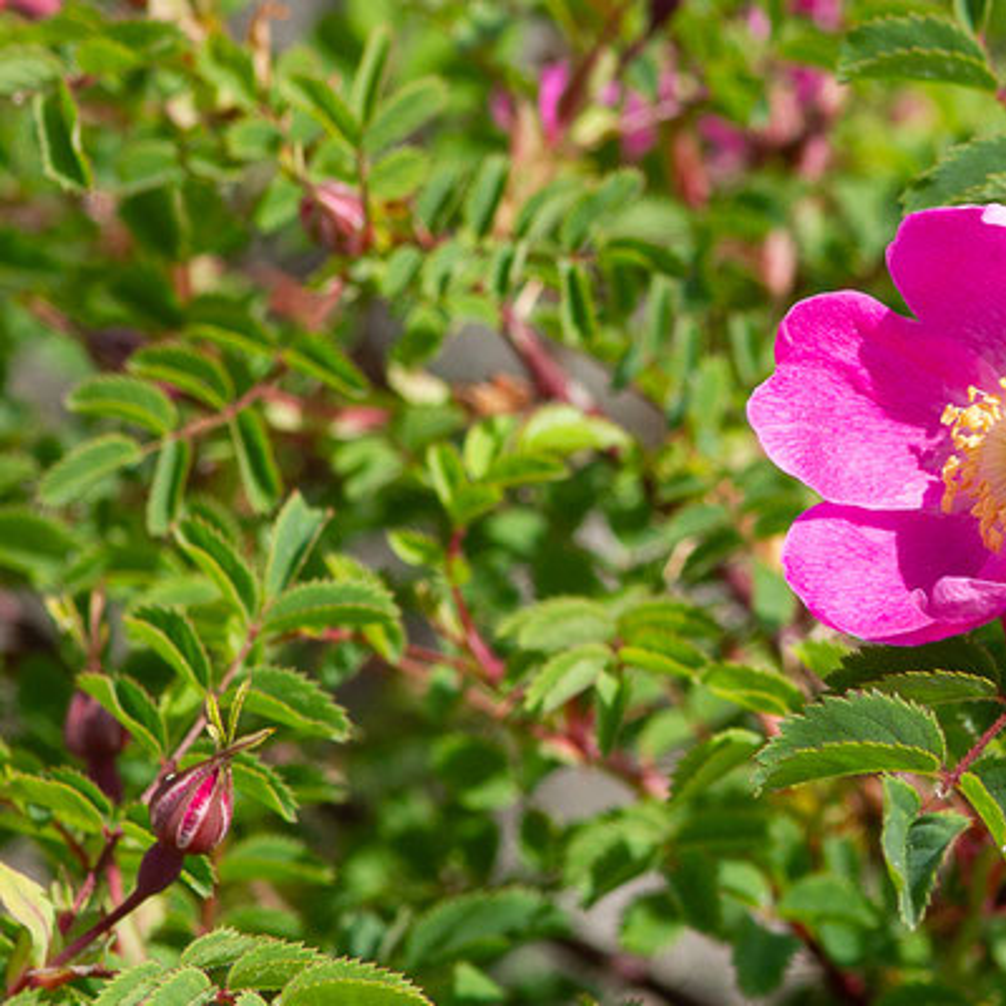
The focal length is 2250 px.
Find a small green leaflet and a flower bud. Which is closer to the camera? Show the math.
Small green leaflet: at (851, 740), depth ~ 18.8 cm
Flower bud: at (94, 740), depth ~ 22.4 cm
Comparison: 18.8 < 22.4
Answer: small green leaflet
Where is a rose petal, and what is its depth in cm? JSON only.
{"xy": [914, 572], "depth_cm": 20.7}
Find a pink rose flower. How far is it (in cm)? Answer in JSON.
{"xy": [972, 443], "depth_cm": 20.9}
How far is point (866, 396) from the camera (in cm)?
21.1
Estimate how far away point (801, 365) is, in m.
0.210
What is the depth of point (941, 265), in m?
0.204
